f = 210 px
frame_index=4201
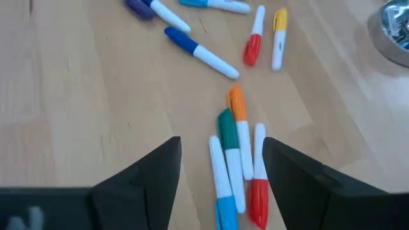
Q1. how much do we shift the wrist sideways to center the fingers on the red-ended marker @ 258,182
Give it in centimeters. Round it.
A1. Around 3 centimeters right.

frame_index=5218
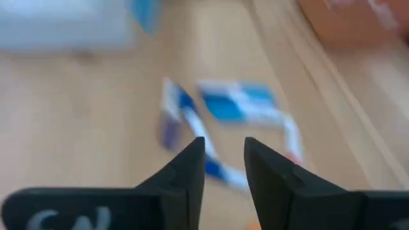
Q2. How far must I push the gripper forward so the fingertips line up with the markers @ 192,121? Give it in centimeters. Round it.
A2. 13 centimeters or so.

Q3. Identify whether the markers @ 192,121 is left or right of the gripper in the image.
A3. Hmm, left.

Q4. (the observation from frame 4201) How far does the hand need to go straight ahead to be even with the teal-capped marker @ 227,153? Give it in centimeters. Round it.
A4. It's 6 centimeters.

